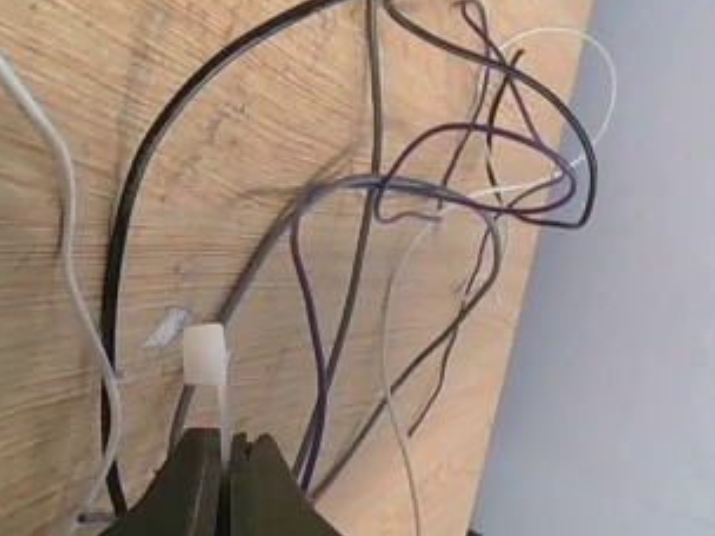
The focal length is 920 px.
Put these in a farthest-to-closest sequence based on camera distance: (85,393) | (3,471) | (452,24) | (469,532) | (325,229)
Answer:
(469,532) → (452,24) → (325,229) → (85,393) → (3,471)

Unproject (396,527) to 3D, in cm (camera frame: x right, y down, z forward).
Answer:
(2.0, 13.6, 48.0)

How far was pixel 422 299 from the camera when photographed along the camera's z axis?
1.368ft

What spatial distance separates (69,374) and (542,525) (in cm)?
66.8

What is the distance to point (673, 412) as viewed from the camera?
733 mm

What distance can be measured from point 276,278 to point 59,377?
9.6cm

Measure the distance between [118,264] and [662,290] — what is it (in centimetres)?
61.5

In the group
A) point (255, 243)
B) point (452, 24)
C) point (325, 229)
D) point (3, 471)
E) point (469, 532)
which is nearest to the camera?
point (3, 471)

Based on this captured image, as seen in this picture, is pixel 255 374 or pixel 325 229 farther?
pixel 325 229

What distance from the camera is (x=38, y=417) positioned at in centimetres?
16.1

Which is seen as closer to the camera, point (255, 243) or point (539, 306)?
point (255, 243)

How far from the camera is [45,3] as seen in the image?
141 millimetres

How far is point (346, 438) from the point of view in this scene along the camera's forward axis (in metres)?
0.356

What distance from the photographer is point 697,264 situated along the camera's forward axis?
717mm

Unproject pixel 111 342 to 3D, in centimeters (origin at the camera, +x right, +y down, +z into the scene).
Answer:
(-4.9, 1.5, 17.9)

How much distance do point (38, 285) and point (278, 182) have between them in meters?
0.097

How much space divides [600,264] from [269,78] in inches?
21.84

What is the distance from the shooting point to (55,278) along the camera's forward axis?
158mm

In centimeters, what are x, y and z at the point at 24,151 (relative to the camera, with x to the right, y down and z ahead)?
(-5.3, -1.9, 14.3)

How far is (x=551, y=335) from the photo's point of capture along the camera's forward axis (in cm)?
75.4

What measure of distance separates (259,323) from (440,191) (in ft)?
0.544

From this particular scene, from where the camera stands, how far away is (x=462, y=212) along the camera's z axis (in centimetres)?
45.0

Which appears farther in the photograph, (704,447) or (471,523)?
(471,523)
